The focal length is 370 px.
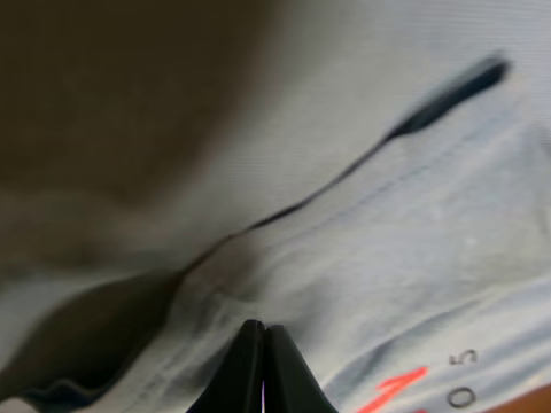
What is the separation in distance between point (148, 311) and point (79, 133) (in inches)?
2.06

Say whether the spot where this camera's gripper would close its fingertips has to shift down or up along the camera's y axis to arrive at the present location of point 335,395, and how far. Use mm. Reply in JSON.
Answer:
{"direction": "down", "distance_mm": 42}

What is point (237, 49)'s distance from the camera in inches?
2.80

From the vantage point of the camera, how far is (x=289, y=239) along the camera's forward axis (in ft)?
0.33

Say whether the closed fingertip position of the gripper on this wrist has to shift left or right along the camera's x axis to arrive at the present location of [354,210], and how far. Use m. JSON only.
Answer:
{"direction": "right", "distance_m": 0.024}

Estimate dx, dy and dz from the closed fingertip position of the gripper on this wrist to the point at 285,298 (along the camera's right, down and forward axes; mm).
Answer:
(6, -7, 15)

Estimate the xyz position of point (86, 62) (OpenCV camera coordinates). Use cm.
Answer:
(-3.4, -2.6, 6.6)

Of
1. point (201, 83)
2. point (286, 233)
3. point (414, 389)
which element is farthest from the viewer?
point (414, 389)

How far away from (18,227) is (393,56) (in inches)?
3.53

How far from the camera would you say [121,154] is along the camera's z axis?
77mm

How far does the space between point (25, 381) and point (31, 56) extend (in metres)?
0.09

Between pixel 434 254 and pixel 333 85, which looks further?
pixel 434 254

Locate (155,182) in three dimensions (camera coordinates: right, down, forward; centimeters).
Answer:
(-2.7, -0.5, 8.3)

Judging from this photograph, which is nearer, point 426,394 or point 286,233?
point 286,233

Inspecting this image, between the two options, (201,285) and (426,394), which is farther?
(426,394)

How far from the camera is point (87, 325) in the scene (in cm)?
9.9

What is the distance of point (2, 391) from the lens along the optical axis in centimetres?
10.1

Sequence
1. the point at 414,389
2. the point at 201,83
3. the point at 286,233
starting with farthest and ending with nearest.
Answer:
the point at 414,389, the point at 286,233, the point at 201,83

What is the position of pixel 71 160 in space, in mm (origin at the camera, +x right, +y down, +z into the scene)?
(-42, -10, 75)

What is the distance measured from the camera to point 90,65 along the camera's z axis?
0.07 metres

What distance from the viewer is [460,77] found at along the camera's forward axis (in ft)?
0.28

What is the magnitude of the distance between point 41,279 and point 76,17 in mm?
61

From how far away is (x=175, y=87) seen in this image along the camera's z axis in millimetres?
72

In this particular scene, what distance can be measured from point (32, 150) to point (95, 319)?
0.161ft

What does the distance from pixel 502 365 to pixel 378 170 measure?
150 millimetres

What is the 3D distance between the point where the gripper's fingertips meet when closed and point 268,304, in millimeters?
15

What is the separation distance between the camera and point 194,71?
72 millimetres
